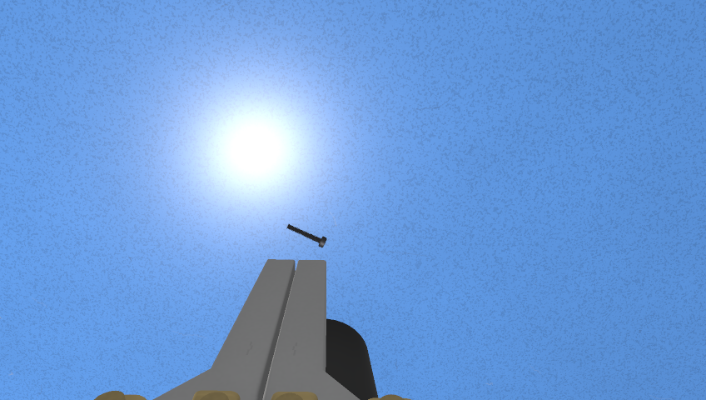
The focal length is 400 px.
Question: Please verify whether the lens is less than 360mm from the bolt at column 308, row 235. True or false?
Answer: true

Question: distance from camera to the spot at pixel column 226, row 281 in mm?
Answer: The spot at pixel column 226, row 281 sits about 218mm away.

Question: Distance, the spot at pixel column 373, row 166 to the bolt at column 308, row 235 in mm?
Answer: My estimate is 49mm.

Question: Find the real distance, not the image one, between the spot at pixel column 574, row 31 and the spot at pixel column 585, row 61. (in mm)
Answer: That's roughly 15mm.

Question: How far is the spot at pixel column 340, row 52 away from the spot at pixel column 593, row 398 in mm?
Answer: Roughly 248mm in a straight line.

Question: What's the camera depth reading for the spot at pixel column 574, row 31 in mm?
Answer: Close to 178mm.

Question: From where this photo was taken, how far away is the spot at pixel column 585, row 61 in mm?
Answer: Looks like 182mm.

